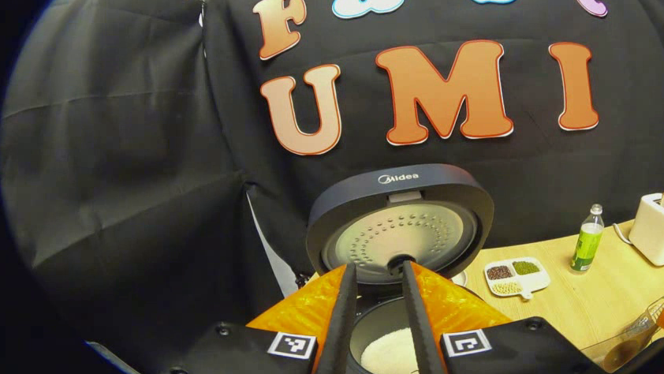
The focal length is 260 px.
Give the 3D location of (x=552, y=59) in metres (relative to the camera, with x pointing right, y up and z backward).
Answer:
(0.594, 0.383, -0.401)

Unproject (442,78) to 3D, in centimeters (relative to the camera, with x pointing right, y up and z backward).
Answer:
(29.0, 32.6, -56.4)

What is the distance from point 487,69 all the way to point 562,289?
0.682 metres

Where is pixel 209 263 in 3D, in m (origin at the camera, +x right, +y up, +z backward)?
(-0.493, -0.354, -0.879)

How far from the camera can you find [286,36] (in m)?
0.738

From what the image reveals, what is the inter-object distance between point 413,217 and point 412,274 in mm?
149

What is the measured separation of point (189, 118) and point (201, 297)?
30.58 inches

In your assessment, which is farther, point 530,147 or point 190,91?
point 190,91

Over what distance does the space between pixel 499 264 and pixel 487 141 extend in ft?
1.303

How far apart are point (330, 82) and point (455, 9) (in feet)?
1.518

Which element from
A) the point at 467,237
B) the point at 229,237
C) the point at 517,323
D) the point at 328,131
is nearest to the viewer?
the point at 517,323

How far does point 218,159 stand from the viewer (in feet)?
3.171

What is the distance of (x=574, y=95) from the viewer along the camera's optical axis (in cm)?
40.9

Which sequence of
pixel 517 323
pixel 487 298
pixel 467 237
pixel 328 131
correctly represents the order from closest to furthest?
pixel 517 323, pixel 467 237, pixel 487 298, pixel 328 131

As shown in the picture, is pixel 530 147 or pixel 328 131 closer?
pixel 530 147

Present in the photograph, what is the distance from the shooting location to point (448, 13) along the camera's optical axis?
0.485 metres

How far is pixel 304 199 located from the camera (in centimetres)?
99.9

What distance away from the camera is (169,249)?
689mm

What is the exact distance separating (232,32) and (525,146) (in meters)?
1.204

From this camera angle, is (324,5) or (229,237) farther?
(229,237)

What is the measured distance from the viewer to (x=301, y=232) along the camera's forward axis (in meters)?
1.154

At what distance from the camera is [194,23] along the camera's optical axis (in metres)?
0.803

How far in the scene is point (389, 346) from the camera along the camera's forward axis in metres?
0.355
